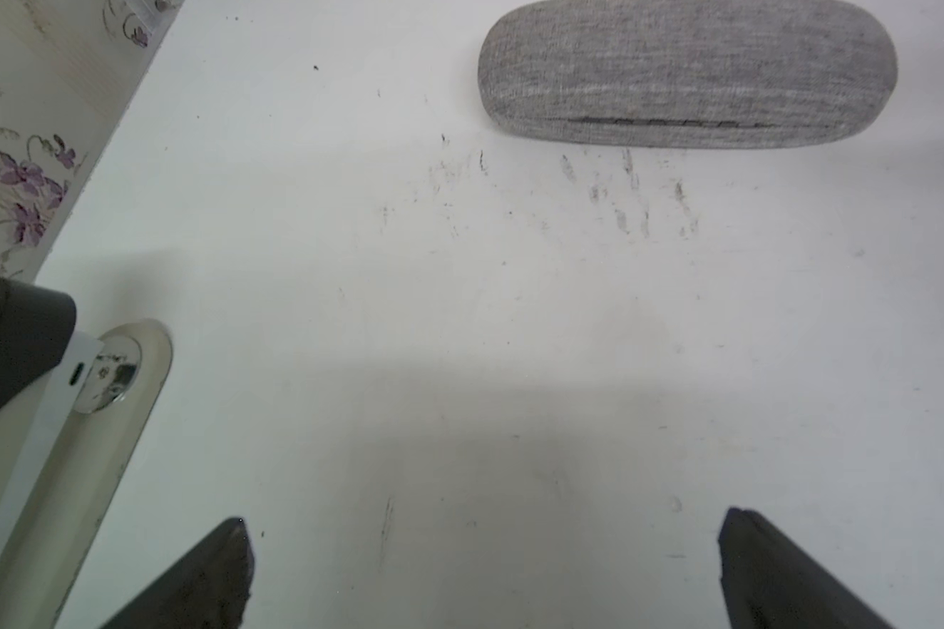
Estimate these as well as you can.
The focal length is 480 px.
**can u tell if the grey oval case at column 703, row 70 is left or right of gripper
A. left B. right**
B. right

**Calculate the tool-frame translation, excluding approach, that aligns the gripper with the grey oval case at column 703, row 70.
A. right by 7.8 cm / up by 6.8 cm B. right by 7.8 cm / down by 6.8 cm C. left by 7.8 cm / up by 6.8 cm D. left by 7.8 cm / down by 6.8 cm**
A. right by 7.8 cm / up by 6.8 cm

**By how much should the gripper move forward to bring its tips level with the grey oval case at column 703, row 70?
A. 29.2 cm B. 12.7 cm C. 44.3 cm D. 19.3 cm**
B. 12.7 cm

